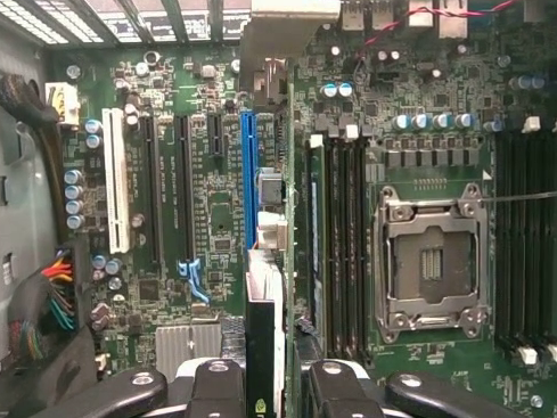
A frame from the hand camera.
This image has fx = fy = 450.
distance from camera to the motherboard at (212,222) = 28 cm.
the spot at (371,283) camera distance = 29 cm.
d(the motherboard at (212,222), the spot at (444,22)) = 18 cm.
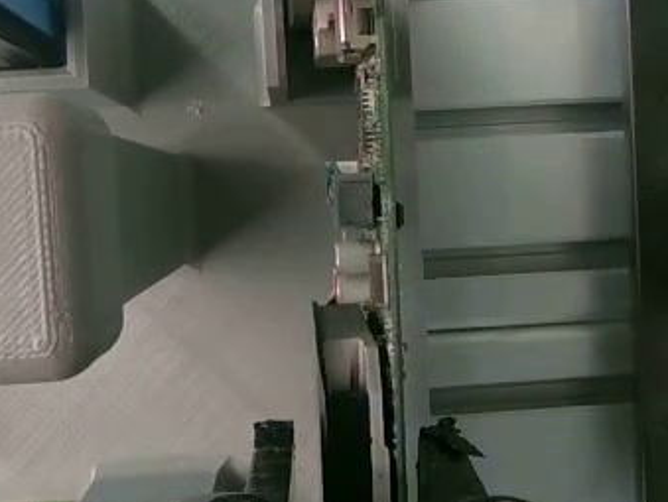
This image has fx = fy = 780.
distance from camera to the gpu at (367,300) = 15 cm.
the spot at (58,12) camera distance = 17 cm.
d(the gpu at (367,300), the spot at (280,300)) = 7 cm.
